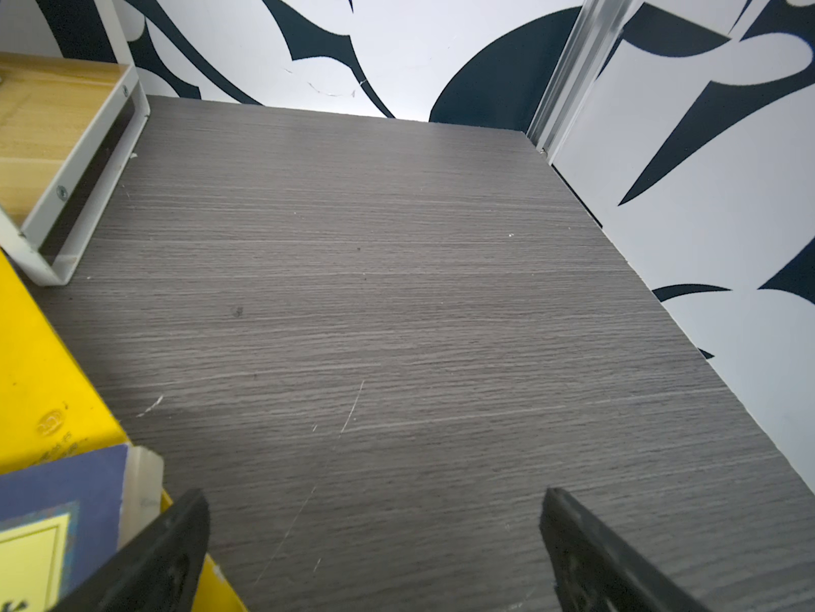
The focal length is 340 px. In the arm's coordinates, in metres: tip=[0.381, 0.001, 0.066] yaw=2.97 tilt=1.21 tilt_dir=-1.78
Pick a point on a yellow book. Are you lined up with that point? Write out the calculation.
Yellow book: at (6, 404)
Going straight down, the gripper lands at: (358, 545)
Error right in the image ~ -0.139 m
Error up in the image ~ 0.039 m
Image right, in the arm's axes = (cos(yaw), sin(yaw)) = (cos(2.97), sin(2.97)) = (-0.985, 0.171)
Image up, in the arm's axes = (-sin(yaw), cos(yaw)) = (-0.171, -0.985)
Move = error right * image right + error up * image up = -0.139 * (-0.985, 0.171) + 0.039 * (-0.171, -0.985) = (0.130, -0.062) m
Target = tip + move = (0.381, 0.001) + (0.130, -0.062) = (0.511, -0.061) m
Distance to move = sqrt(0.130**2 + (-0.062)**2) = 0.144 m
Lined up (within 0.02 m)? 0.144 >= 0.02, so no
